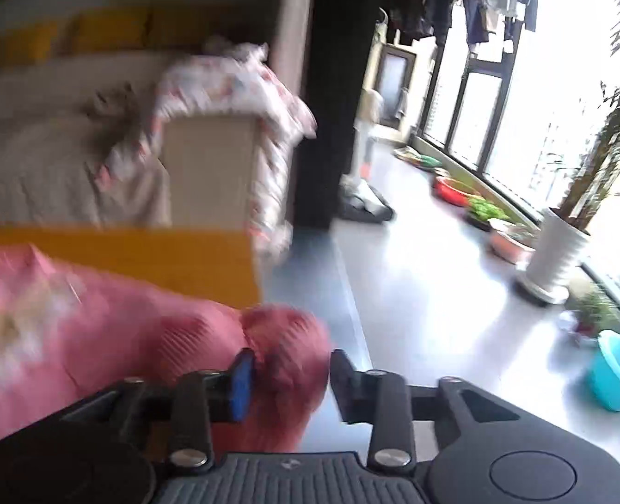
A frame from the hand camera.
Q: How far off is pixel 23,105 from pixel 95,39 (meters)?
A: 0.450 m
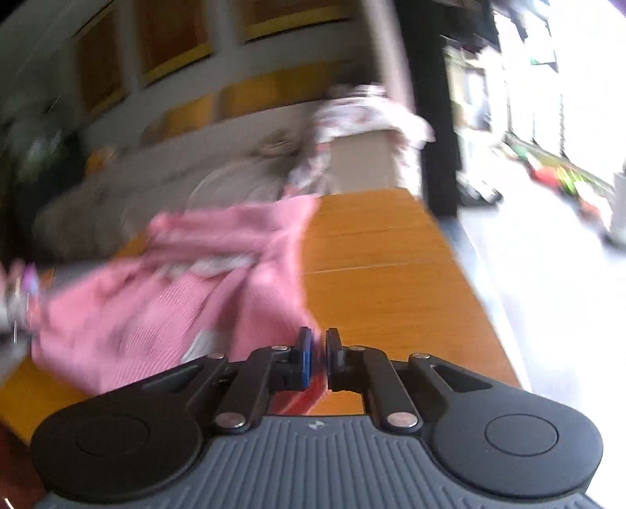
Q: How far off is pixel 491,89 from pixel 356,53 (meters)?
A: 2.624 m
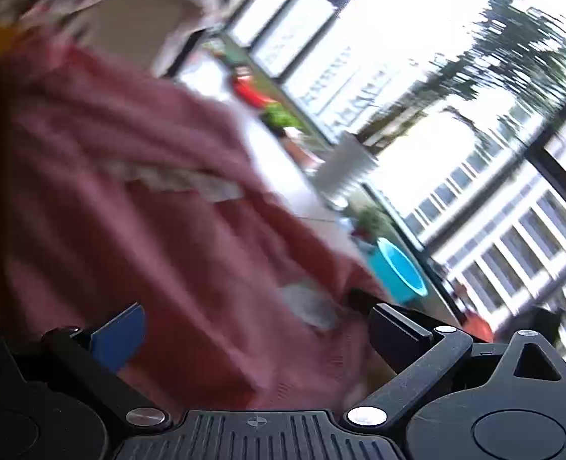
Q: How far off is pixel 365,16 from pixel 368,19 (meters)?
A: 0.045 m
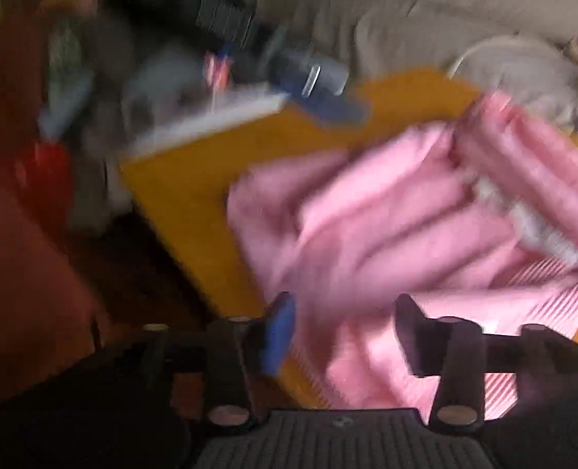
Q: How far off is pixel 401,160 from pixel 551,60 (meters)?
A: 1.114 m
